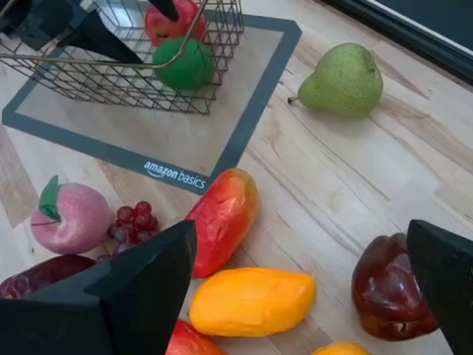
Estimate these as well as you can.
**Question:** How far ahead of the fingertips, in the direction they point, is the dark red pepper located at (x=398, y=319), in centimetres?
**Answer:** 8.8cm

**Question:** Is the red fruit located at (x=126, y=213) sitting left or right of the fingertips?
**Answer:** Left

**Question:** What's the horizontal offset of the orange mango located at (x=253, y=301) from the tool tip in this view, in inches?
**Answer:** 1.1in left

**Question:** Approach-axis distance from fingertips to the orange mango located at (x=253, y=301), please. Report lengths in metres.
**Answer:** 0.122m

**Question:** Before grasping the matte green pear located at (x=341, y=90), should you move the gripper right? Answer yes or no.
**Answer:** Yes

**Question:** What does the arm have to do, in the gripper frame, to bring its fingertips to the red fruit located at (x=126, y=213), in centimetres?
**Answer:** 17.0cm left, 10.1cm down, 21.6cm forward

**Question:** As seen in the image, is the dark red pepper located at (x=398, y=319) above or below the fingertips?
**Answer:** Below

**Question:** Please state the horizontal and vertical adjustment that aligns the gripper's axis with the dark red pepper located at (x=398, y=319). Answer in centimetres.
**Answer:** 8.1cm right, 12.3cm down

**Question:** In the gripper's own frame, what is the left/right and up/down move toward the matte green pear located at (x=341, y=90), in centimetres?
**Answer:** 6.1cm right, 2.5cm up

